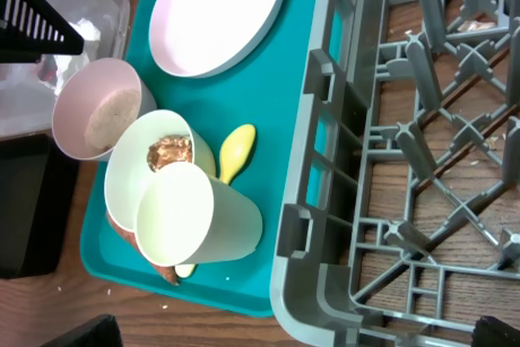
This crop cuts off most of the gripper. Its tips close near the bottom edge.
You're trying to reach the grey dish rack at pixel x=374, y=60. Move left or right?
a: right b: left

a

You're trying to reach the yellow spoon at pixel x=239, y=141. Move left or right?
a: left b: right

a

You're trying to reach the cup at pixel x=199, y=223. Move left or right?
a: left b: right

a

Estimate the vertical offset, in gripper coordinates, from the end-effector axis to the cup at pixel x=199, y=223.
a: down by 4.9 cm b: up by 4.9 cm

a

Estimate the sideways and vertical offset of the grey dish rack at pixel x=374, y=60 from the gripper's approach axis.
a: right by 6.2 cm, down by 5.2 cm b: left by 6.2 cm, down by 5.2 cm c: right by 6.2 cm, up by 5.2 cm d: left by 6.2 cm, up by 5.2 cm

c

